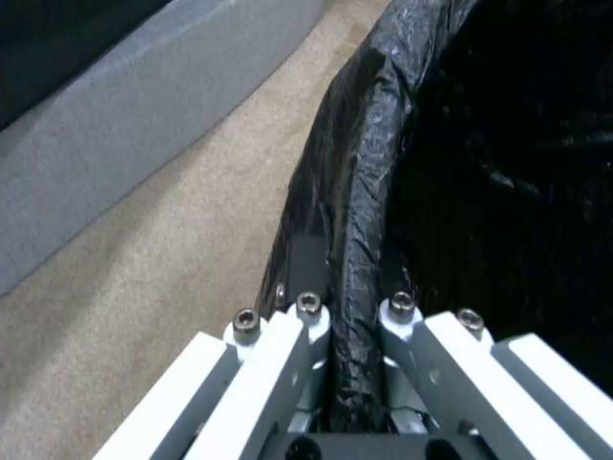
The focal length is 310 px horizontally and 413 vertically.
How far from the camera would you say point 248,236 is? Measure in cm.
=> about 51.2 cm
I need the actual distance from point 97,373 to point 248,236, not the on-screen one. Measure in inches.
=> about 9.7 in
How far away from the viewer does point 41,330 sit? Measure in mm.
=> about 407 mm
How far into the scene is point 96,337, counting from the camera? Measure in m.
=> about 0.412 m
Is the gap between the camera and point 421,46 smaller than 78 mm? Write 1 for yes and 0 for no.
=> 0
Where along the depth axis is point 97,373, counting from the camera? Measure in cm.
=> about 39.3 cm
